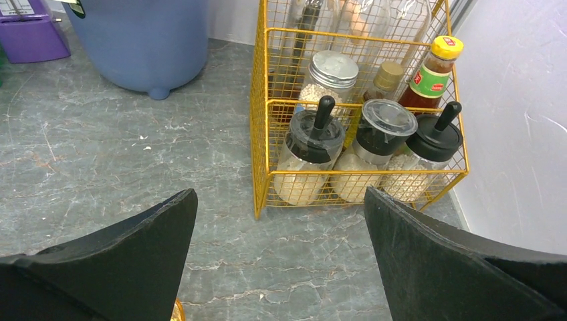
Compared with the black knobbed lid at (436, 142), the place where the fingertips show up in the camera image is lower.
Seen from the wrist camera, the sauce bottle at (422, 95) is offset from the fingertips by 0.180 metres to the right.
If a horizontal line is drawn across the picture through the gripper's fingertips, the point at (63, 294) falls below it.
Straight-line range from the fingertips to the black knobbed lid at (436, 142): 0.264 metres.
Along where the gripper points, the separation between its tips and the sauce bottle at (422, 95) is 0.214 metres.
